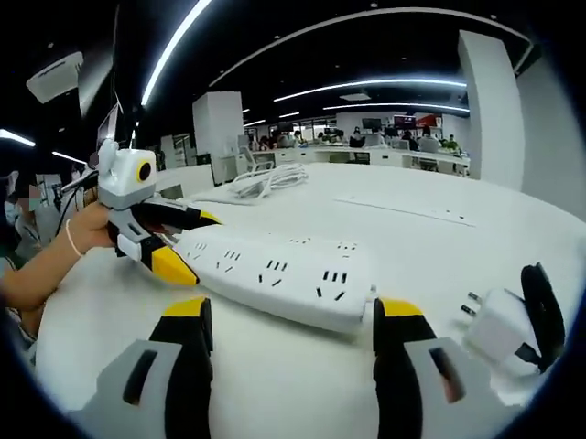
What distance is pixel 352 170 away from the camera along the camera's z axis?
0.72m

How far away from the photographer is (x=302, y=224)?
0.29 m

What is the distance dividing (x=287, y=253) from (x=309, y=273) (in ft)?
0.10

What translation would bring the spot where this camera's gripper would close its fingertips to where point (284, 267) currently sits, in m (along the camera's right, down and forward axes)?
(-0.017, -0.018, 0.016)

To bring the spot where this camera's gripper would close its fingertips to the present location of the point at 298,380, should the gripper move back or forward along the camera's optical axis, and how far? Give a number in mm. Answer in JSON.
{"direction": "back", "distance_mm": 45}

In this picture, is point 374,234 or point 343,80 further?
point 343,80

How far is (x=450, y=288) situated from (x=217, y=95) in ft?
17.09

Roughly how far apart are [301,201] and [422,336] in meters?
0.34

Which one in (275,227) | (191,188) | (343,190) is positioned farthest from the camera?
(191,188)

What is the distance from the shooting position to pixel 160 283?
17.1cm

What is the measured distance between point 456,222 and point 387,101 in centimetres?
568.4

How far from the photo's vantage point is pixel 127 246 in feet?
0.42

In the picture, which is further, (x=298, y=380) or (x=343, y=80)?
(x=343, y=80)

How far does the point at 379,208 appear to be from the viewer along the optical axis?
0.32 meters

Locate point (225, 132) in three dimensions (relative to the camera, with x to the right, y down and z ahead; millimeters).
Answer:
(-1608, -2094, 4186)

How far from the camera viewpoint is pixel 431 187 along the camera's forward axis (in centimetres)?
42.4

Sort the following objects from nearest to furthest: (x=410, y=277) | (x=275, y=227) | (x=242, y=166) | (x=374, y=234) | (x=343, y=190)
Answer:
(x=410, y=277), (x=374, y=234), (x=275, y=227), (x=343, y=190), (x=242, y=166)

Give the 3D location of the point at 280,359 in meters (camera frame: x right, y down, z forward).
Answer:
(-0.007, 0.089, 0.097)

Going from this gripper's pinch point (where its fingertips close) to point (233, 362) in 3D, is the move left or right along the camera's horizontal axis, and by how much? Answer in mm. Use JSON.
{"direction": "left", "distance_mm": 49}

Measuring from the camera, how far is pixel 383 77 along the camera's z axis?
3.23 metres

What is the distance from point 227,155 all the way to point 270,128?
1818mm

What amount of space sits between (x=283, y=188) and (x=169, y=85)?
4.60 m

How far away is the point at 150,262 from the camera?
0.13 meters

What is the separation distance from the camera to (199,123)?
4088 millimetres

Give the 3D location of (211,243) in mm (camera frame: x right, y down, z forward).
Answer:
(-81, 26, 183)

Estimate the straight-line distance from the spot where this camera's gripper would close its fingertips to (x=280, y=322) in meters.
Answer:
0.03

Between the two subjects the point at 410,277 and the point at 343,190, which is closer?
the point at 410,277
